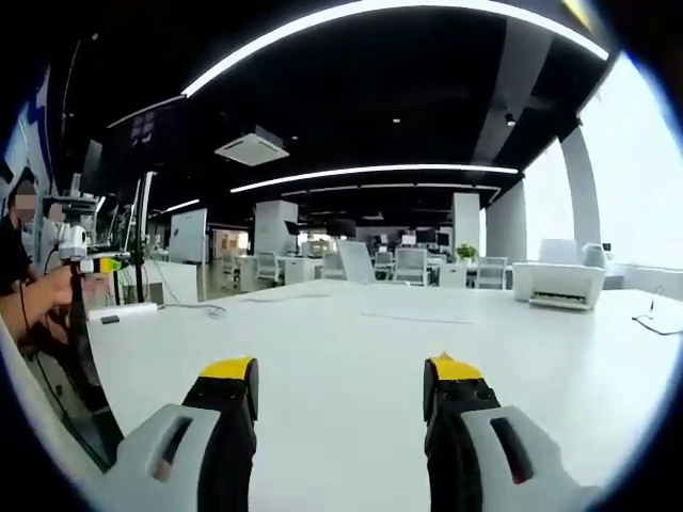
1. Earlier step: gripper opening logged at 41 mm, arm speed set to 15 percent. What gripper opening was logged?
The logged gripper opening was 41 mm.
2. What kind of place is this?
It is an open-plan office with desks and chairs.
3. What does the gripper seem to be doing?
Hovering open, holding nothing
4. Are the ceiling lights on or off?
The ceiling lights are on.
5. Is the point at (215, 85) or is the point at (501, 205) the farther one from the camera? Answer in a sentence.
The farther one is the point at (501, 205).
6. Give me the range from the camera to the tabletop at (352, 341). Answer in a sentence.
The depth is 0.40 m.
